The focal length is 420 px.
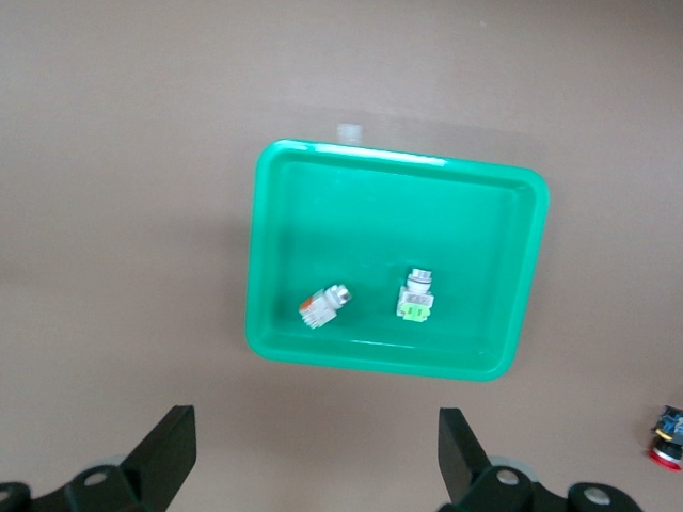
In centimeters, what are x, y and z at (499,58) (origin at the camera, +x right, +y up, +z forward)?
(17.2, 22.5, 45.5)

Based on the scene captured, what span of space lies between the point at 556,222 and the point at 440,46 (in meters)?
0.247

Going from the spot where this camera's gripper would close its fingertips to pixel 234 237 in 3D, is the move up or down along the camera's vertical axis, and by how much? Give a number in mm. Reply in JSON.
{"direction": "up", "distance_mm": 90}

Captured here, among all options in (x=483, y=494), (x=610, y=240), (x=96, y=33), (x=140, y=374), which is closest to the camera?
(x=483, y=494)

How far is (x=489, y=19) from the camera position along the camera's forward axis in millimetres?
446

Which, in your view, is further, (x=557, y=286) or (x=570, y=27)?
(x=557, y=286)

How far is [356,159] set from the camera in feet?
1.503

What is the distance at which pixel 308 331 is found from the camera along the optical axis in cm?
52.4

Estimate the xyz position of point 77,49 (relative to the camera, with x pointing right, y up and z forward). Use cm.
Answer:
(-29.3, 23.1, 44.8)

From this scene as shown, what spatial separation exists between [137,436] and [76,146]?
0.381m

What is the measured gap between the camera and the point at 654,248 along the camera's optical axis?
50.6 cm

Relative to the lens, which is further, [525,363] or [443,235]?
[525,363]

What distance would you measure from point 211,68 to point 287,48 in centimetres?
8.7

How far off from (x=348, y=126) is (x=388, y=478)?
1.553 feet

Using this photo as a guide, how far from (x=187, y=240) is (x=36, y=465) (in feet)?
1.285

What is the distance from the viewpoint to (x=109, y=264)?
50.2cm

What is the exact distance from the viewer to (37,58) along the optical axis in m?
0.450

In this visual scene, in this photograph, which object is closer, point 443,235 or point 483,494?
point 483,494

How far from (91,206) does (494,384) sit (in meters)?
0.552

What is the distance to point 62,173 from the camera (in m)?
0.477

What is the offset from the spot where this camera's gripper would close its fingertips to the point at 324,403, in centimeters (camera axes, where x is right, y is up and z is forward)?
(-1.6, -12.8, 38.4)

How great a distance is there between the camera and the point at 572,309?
0.522 m

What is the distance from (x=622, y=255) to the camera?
0.507 meters

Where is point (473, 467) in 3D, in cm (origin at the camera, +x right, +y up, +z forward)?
(3.6, -5.7, 11.4)

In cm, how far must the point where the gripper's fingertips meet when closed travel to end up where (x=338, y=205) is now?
34.9

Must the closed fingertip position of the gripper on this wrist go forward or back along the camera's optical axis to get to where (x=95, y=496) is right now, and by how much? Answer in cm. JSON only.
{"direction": "back", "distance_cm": 6.8}

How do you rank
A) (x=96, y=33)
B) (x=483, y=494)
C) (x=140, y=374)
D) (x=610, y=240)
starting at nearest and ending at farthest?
(x=483, y=494) < (x=96, y=33) < (x=610, y=240) < (x=140, y=374)
